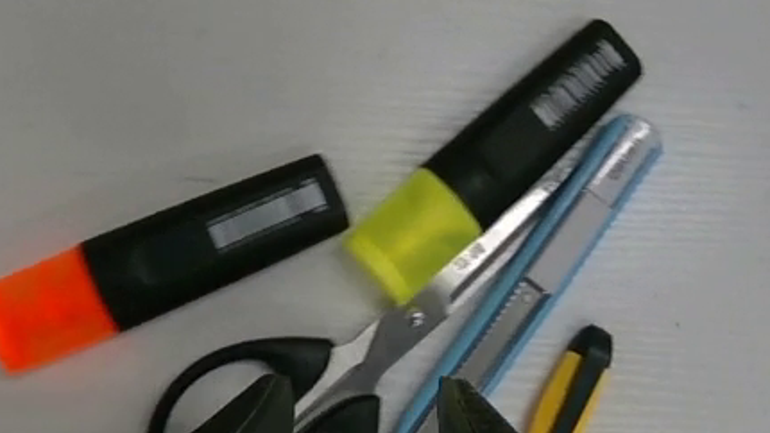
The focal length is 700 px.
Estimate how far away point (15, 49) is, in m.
0.200
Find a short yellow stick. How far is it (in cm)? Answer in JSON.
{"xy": [566, 403], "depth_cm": 21.3}
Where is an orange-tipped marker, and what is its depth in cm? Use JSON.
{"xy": [153, 260], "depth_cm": 19.0}
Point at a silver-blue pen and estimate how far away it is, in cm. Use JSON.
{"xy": [539, 296], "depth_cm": 21.4}
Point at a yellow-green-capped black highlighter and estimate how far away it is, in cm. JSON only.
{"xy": [504, 170], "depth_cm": 20.2}
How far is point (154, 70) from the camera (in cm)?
20.5
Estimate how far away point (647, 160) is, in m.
0.215
